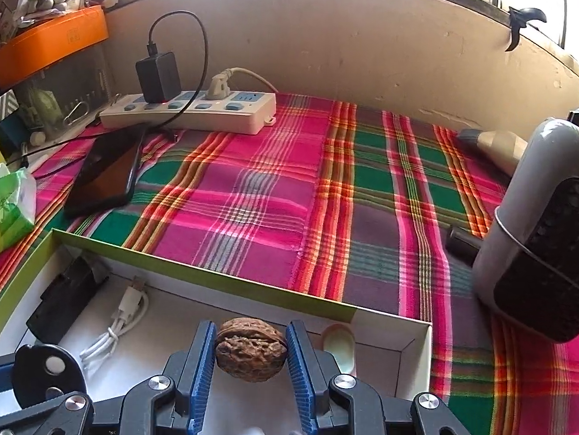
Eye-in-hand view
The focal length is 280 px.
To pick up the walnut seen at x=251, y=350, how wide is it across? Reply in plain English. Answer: 2.9 centimeters or so.
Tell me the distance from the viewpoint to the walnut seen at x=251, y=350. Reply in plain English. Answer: Its depth is about 10.4 centimeters.
